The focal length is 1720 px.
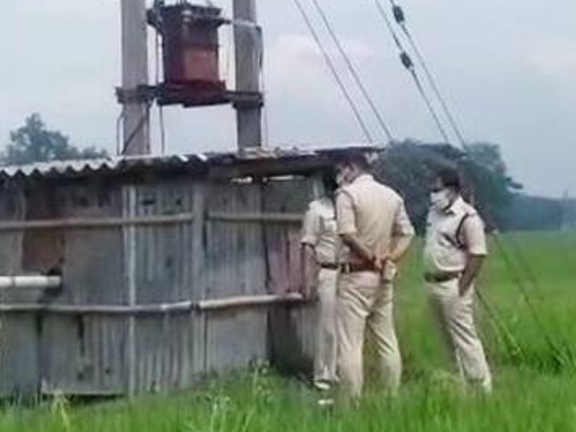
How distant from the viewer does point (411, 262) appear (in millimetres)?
21561

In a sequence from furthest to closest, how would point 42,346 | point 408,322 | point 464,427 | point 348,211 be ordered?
point 408,322, point 42,346, point 348,211, point 464,427

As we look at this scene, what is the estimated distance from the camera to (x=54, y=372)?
1212cm

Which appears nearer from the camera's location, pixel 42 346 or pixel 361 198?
pixel 361 198

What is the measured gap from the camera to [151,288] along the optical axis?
38.6ft

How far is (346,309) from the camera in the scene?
10474 mm

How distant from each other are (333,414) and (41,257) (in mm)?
5517

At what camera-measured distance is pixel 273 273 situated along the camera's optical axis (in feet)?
41.9

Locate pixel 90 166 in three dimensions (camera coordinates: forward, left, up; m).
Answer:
(11.71, 1.35, 0.34)

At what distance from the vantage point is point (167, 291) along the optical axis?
11733 millimetres

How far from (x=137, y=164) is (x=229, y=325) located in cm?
137

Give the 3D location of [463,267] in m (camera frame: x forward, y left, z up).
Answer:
(11.13, -1.13, -0.33)

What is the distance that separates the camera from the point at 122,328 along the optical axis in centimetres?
1177

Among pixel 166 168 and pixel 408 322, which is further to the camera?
pixel 408 322

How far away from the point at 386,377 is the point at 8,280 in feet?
9.30

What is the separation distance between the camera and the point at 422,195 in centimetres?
2019

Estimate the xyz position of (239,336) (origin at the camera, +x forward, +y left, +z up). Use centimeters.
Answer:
(1222, 35, -86)

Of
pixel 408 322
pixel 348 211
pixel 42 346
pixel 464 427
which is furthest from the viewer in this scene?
pixel 408 322

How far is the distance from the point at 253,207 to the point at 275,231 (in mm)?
286

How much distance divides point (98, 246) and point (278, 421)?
5.19m

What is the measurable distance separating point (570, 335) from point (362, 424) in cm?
685

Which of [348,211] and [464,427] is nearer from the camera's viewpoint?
[464,427]

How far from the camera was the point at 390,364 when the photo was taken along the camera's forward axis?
10.6 metres
